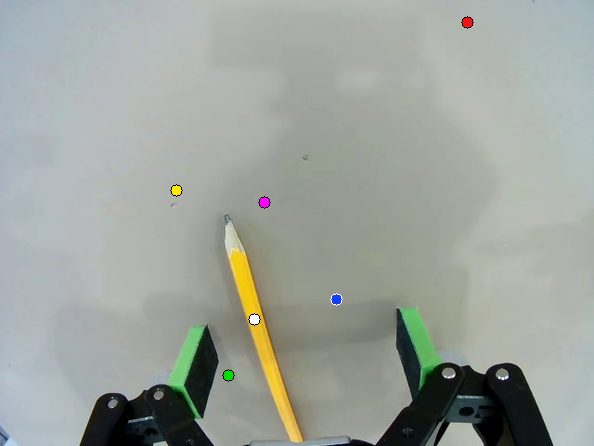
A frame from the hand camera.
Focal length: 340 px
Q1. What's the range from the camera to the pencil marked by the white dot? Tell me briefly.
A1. 144 millimeters, roughly.

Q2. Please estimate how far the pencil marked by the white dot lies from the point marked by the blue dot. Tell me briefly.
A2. roughly 37 millimeters

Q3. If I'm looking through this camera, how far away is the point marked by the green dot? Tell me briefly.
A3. Approximately 166 millimeters.

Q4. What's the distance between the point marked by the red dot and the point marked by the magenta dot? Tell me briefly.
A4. Estimated: 110 millimeters.

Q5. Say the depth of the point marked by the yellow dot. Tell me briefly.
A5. Roughly 131 millimeters from the viewpoint.

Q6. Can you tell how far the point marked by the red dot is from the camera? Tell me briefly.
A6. About 103 millimeters.

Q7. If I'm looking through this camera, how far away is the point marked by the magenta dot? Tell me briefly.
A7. Close to 132 millimeters.

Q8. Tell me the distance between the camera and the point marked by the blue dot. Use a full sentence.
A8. The point marked by the blue dot sits about 146 millimeters away.

